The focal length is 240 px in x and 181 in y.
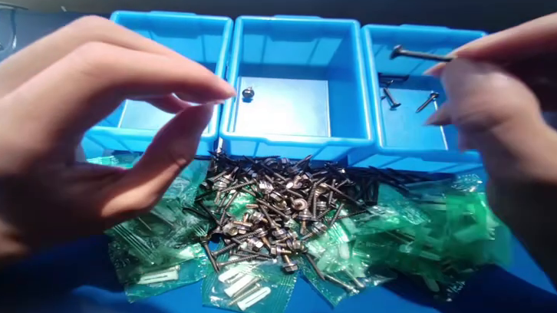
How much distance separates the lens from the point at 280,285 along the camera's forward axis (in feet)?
0.511

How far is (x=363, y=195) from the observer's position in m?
0.188

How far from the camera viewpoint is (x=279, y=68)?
0.855 feet

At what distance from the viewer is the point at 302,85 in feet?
0.805

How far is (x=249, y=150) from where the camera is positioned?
196mm

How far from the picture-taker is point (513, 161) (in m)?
0.103

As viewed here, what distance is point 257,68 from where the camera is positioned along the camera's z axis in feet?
0.852

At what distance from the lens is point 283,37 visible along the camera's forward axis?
9.03 inches

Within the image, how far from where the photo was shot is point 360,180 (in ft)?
0.656
